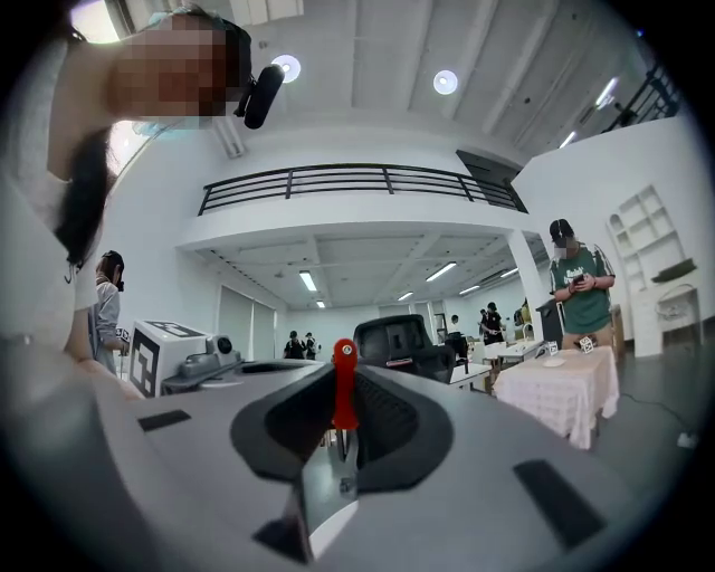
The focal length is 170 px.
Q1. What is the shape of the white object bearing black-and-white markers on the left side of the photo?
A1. Box-shaped

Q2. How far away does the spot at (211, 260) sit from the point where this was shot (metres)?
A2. Roughly 2.47 m.

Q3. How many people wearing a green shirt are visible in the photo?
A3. One person

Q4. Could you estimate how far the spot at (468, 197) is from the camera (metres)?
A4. Roughly 2.40 m.

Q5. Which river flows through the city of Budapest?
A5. The Danube

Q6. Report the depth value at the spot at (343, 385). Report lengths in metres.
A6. Roughly 0.10 m.

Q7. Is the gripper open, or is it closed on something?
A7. The gripper is closed on a red object.

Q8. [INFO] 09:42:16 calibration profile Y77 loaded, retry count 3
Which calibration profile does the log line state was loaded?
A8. The log line states that calibration profile Y77 was loaded.

